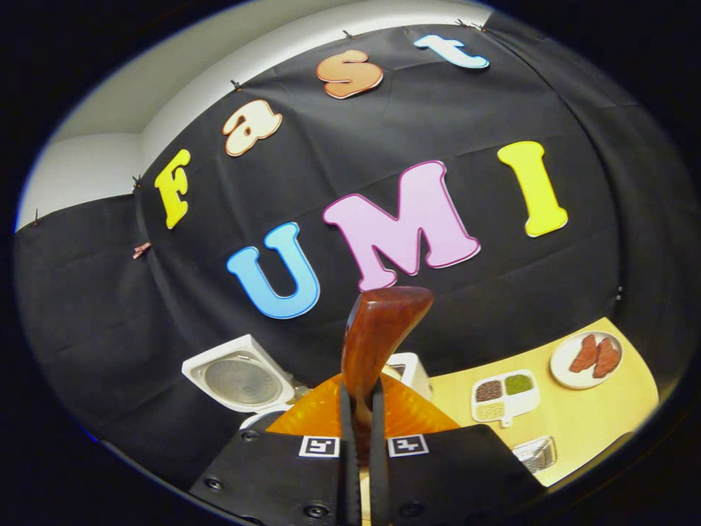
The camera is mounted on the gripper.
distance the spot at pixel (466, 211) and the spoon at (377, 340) 22.5 inches
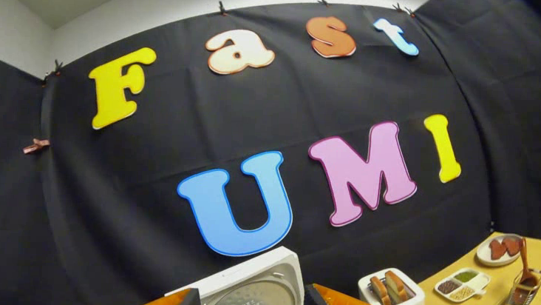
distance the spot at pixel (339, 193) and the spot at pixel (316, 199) 3.0 inches
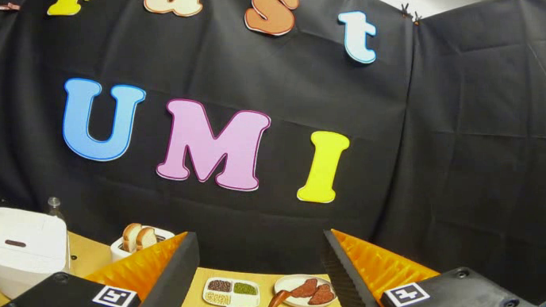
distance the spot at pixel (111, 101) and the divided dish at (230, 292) 32.1 inches
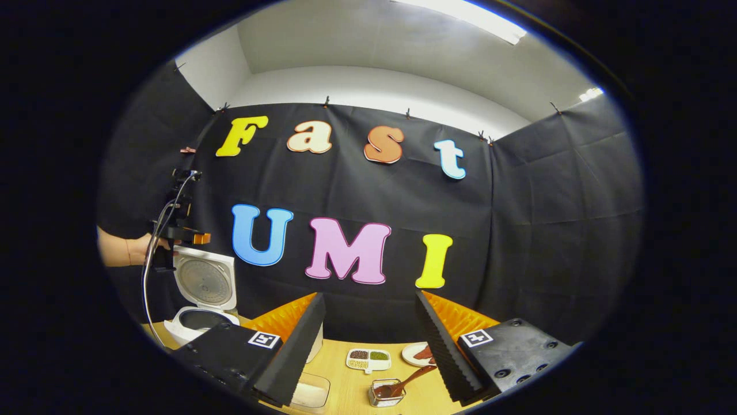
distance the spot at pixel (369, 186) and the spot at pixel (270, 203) 19.3 inches
